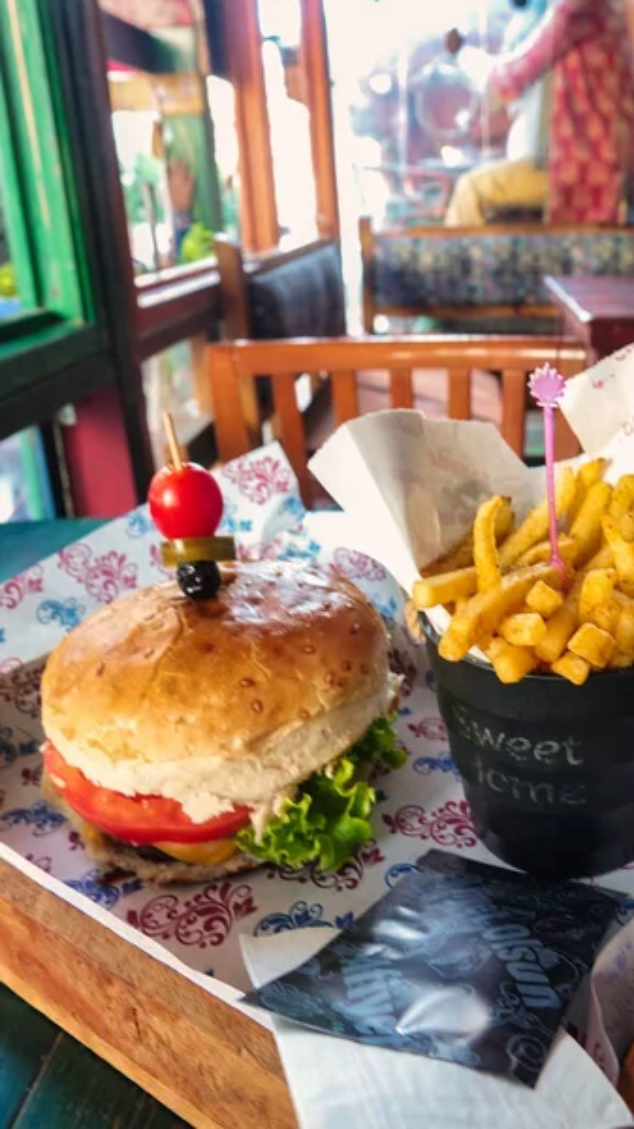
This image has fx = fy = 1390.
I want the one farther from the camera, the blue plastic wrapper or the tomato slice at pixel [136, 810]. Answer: Between the blue plastic wrapper and the tomato slice at pixel [136, 810], the more distant from the lens is the tomato slice.
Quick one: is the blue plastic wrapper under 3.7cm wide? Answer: No.
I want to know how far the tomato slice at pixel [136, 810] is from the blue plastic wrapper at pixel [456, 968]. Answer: The distance separating the tomato slice at pixel [136, 810] and the blue plastic wrapper at pixel [456, 968] is roughly 11.8cm.
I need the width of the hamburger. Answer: In reality, the hamburger is 11.2cm wide.
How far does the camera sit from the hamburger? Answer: In this image, the depth of the hamburger is roughly 41.7cm.
